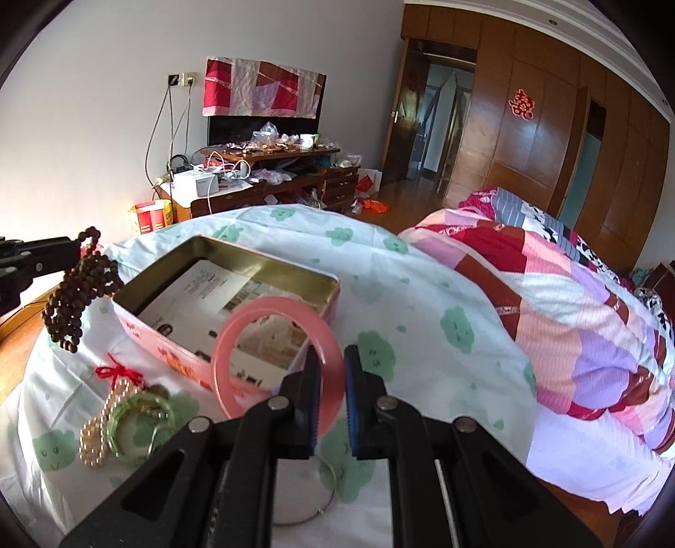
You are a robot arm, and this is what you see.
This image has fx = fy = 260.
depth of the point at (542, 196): 192.8 centimetres
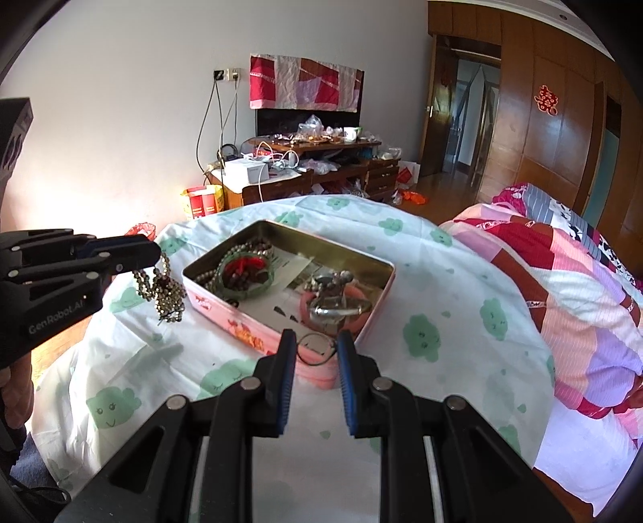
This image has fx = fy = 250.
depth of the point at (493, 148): 202.0 centimetres
